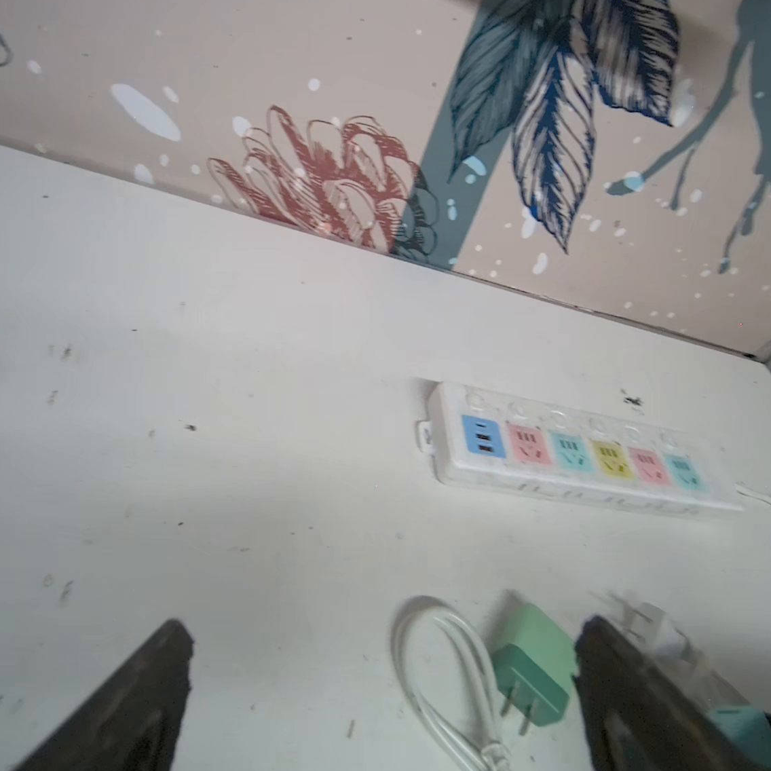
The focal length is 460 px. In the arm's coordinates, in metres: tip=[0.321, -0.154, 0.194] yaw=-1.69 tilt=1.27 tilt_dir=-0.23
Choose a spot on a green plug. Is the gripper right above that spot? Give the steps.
Green plug: at (535, 666)
Going straight down, the gripper lands at: (240, 769)
Gap right in the picture ≈ 0.152 m
Gap up in the picture ≈ 0.045 m
Picture right, in the arm's axes = (cos(yaw), sin(yaw)) = (cos(-1.69), sin(-1.69)) = (-0.119, -0.993)
Picture up, in the arm's axes = (-sin(yaw), cos(yaw)) = (0.993, -0.119)
Move = gap right * picture right + gap up * picture up = 0.152 * (-0.119, -0.993) + 0.045 * (0.993, -0.119) = (0.027, -0.156) m
New position = tip + move = (0.321, -0.154) + (0.027, -0.156) = (0.348, -0.310) m
Distance to move = sqrt(0.027^2 + (-0.156)^2) = 0.158 m
Lined up (within 0.02 m)? 0.158 >= 0.02, so no
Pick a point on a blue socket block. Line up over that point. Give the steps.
Blue socket block: at (481, 429)
Going straight down, the gripper lands at: (240, 769)
Gap right in the picture ≈ 0.141 m
Gap up in the picture ≈ 0.199 m
Picture right, in the arm's axes = (cos(yaw), sin(yaw)) = (cos(-1.69), sin(-1.69)) = (-0.119, -0.993)
Picture up, in the arm's axes = (-sin(yaw), cos(yaw)) = (0.993, -0.119)
Move = gap right * picture right + gap up * picture up = 0.141 * (-0.119, -0.993) + 0.199 * (0.993, -0.119) = (0.181, -0.164) m
New position = tip + move = (0.321, -0.154) + (0.181, -0.164) = (0.502, -0.318) m
Distance to move = sqrt(0.181^2 + (-0.164)^2) = 0.244 m
Lined up before moving (within 0.02 m)? 0.244 >= 0.02, so no
